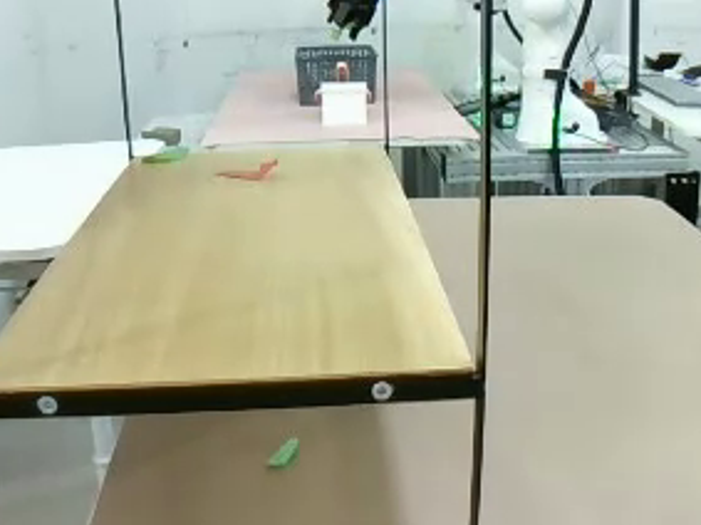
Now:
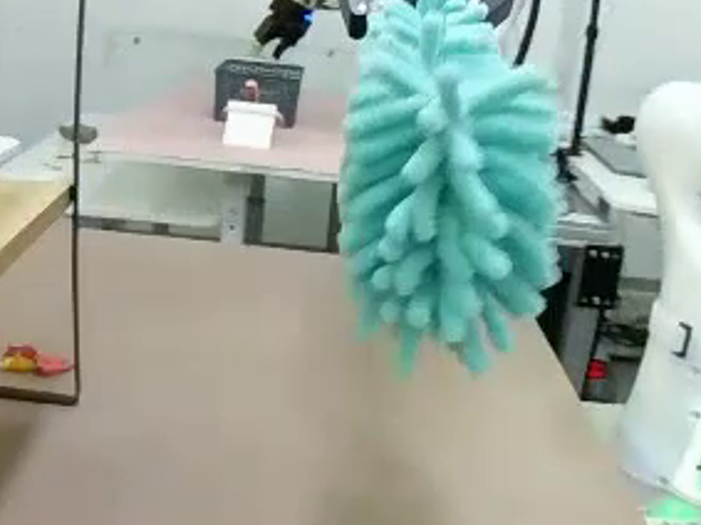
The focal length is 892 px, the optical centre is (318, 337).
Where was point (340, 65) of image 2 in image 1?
[396, 39]
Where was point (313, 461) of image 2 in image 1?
[596, 345]
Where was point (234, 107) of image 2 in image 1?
[327, 89]
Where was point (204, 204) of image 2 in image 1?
hidden
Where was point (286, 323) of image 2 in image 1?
[507, 253]
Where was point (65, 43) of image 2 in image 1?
[117, 55]
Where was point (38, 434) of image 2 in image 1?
hidden
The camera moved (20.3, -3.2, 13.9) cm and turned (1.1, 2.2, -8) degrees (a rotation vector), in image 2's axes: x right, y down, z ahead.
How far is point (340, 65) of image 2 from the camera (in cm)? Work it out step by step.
Same point in image 1: (396, 39)
Lens distortion: too large to triangulate
Depth ≈ 296.5 cm
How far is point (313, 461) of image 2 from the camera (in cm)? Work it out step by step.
Same point in image 1: (596, 345)
Lens distortion: too large to triangulate
Depth ≈ 58.8 cm
